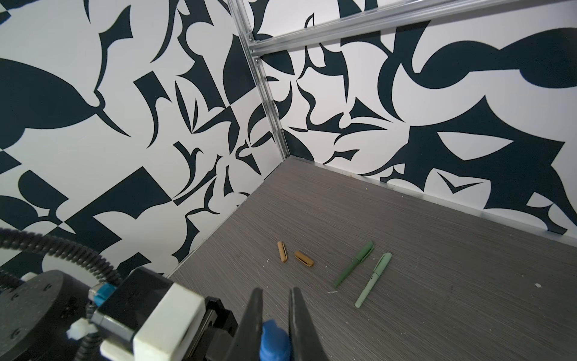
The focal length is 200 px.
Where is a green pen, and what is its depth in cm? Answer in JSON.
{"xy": [369, 247], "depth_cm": 49.1}
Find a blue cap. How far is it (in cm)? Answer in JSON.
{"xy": [275, 344], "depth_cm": 7.5}
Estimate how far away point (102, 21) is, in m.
0.445
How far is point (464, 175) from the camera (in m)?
0.475
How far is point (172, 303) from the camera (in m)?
0.111
